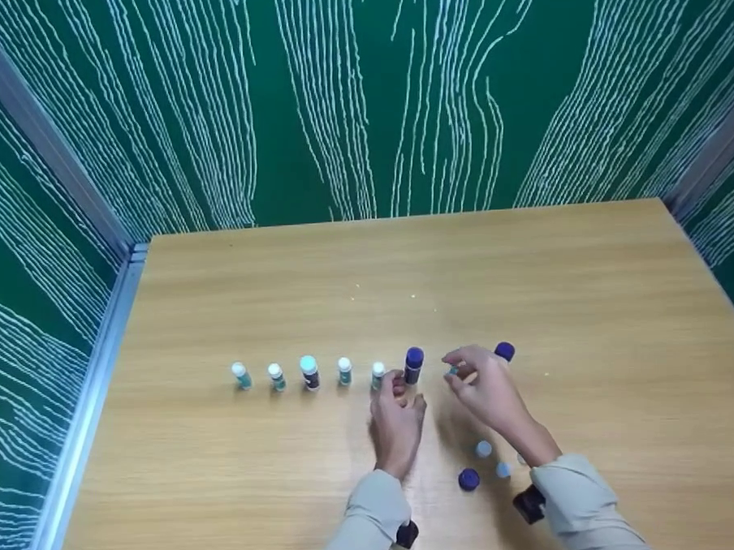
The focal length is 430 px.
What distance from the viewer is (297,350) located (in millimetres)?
777

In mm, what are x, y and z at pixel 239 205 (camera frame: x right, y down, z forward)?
(-275, -149, 893)

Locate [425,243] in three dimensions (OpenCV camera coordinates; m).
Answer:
(0.116, -0.066, 0.908)

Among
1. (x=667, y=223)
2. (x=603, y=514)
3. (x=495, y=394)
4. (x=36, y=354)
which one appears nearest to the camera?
(x=603, y=514)

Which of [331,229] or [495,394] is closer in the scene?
[495,394]

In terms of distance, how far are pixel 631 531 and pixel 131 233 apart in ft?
3.248

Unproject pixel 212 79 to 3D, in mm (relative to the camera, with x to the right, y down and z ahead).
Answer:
(-247, -313, 661)

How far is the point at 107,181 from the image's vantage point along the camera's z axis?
80.7cm

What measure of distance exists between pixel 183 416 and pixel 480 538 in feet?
1.587

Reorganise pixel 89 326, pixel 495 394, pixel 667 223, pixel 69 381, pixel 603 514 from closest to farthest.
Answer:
pixel 603 514 < pixel 495 394 < pixel 69 381 < pixel 89 326 < pixel 667 223

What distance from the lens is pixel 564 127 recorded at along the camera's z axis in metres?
0.812

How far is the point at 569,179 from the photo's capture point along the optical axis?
0.928 meters

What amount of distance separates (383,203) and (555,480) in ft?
1.980

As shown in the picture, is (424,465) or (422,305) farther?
(422,305)

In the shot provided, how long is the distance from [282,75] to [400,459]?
1.947 feet

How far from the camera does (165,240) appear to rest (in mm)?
935

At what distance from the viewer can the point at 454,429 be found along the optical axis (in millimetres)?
688

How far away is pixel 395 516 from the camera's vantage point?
1.725ft

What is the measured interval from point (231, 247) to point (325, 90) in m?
0.391

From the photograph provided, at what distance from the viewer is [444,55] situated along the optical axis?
67.5 cm

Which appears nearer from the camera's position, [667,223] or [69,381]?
[69,381]

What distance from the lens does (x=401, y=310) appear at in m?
0.820

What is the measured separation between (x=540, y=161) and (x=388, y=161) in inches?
11.63
